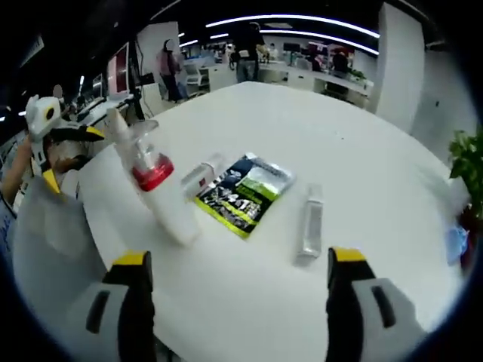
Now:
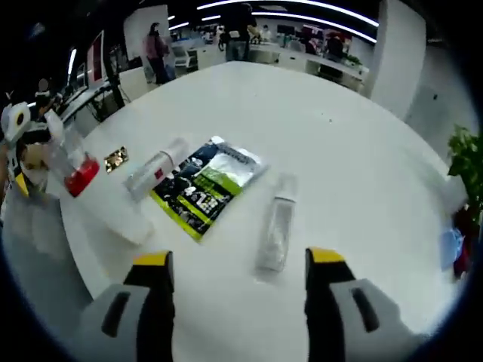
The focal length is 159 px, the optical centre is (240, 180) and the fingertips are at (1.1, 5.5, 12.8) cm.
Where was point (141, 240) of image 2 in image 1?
[188, 240]
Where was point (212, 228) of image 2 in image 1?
[256, 228]
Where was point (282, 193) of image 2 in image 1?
[313, 197]
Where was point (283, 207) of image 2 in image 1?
[315, 208]
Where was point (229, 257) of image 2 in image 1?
[272, 251]
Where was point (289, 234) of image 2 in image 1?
[322, 228]
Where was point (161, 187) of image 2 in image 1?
[205, 194]
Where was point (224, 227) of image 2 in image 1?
[266, 227]
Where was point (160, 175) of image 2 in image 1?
[203, 184]
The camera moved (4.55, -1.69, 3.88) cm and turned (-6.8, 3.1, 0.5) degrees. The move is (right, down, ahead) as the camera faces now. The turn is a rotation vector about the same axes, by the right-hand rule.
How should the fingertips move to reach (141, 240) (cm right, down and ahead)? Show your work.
In image 1: (188, 240)
Lens distortion: too large to triangulate
Depth ≈ 16.1 cm
Right of the camera ≈ -12.4 cm
Down from the camera ≈ 7.6 cm
Offset = (right, down, depth) - fingertips = (-12.4, 7.6, 16.1) - (1.1, 5.5, 12.8) = (-13.5, 2.1, 3.3) cm
Between the fingers? no
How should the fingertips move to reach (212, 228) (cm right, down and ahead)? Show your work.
In image 1: (256, 228)
Lens distortion: too large to triangulate
Depth ≈ 18.4 cm
Right of the camera ≈ -3.4 cm
Down from the camera ≈ 5.8 cm
Offset = (right, down, depth) - fingertips = (-3.4, 5.8, 18.4) - (1.1, 5.5, 12.8) = (-4.5, 0.3, 5.6) cm
Between the fingers? no
